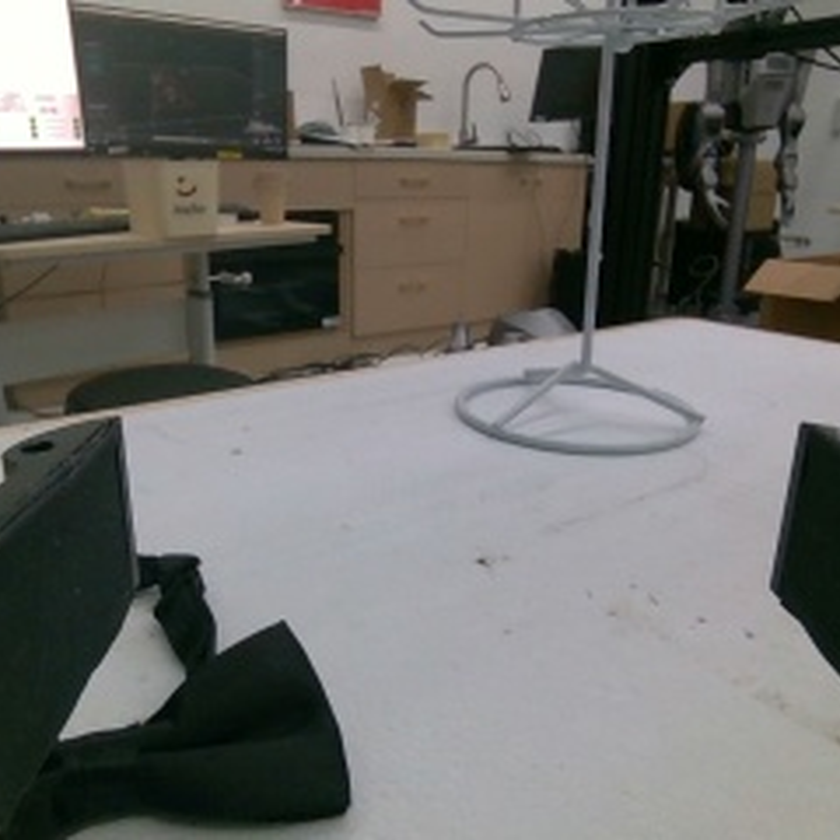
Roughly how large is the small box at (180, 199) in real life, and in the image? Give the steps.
Physical size ≈ 18.2 cm
Edge pixels: (127, 199), (218, 199)
Size in the image = 218 − 127 = 91 px
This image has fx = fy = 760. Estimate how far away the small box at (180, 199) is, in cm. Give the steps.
Depth = focal length × physical size ÷ size in the image = 760 × 18.2 ÷ 91 = 152.0 cm
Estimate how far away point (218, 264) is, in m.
2.737
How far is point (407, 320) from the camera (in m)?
3.194
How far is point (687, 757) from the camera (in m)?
0.184
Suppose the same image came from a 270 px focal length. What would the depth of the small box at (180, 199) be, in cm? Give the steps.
Depth = focal length × physical size ÷ size in the image = 270 × 18.2 ÷ 91 = 54.0 cm
